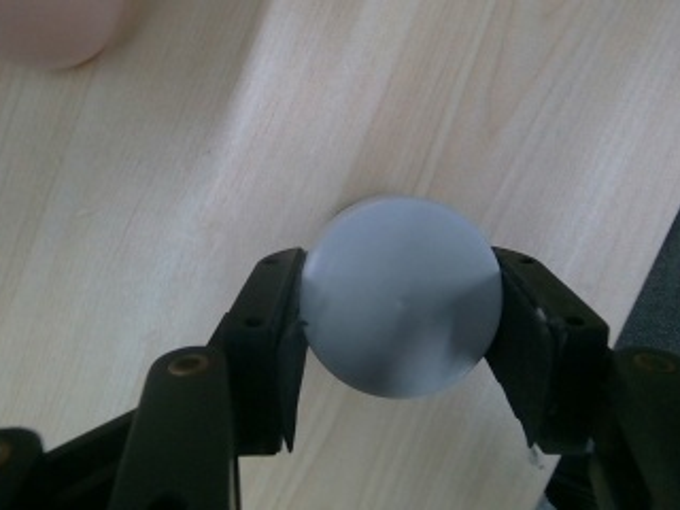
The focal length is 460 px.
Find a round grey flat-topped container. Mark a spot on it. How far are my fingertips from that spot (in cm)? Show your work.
Where the fingertips would meet: pixel (390, 285), depth ≈ 11.4 cm
Round grey flat-topped container: pixel (402, 296), depth ≈ 8.9 cm
Ahead = object depth - fingertip depth = 8.9 - 11.4 = -2.5 cm
Right of the fingertips ≈ 0.0 cm
Down from the fingertips ≈ 0.0 cm
Total distance = √(ahead² + right² + down²) = √((-2.5)² + 0.0² + 0.0²) = 2.5 cm
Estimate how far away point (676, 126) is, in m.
0.154
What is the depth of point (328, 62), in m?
0.141
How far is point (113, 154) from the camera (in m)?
0.139
